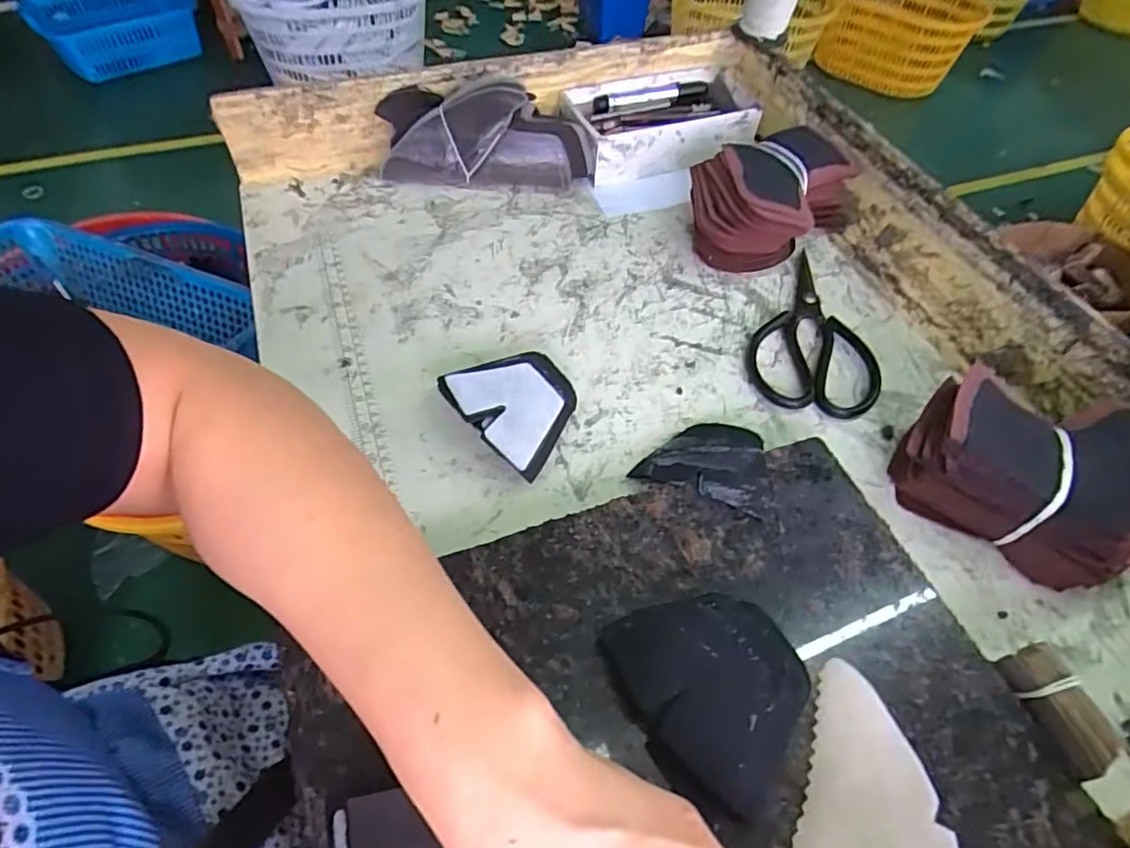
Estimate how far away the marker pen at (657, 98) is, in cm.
65.2
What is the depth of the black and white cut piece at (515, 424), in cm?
42.9
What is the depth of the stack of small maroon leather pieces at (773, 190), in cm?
55.6
